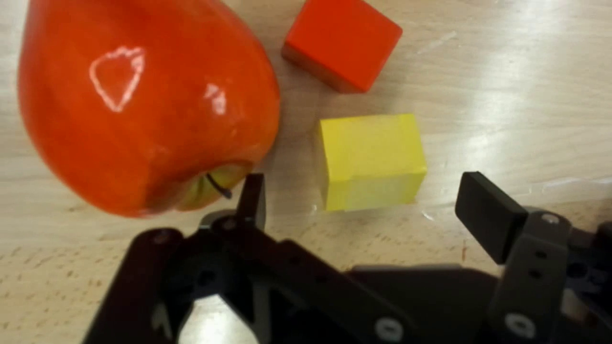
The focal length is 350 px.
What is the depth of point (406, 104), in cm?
17.4
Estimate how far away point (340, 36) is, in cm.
12.7
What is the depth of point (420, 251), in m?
0.19
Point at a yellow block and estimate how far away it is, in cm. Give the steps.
Position in the image: (372, 155)
Endpoints: (323, 165), (425, 158)
Span in the image = √((425 - 323)² + (165 - 158)²) = 102 px
Physical span ≈ 4.1 cm
Depth = focal length · physical span / span in the image = 350 · 4.1 / 102 = 14.1 cm
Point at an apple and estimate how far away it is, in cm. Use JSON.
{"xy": [147, 109], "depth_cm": 9.2}
